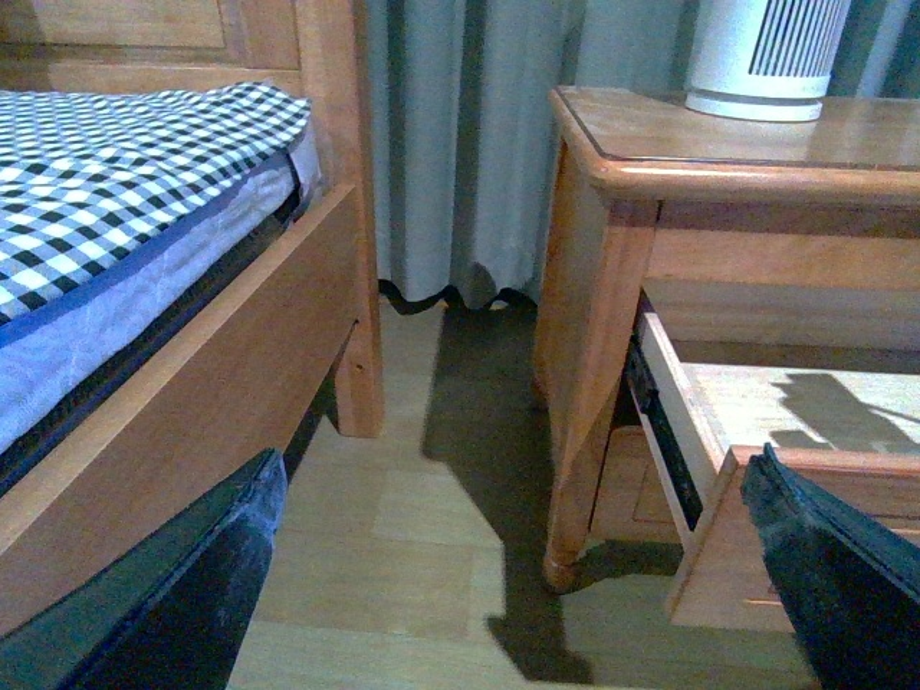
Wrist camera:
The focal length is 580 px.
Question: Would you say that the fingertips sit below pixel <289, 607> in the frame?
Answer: No

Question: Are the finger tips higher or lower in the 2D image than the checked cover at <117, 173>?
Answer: Lower

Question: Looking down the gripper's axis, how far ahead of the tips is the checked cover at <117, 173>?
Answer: 0.259 meters

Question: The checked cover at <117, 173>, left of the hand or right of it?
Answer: Left

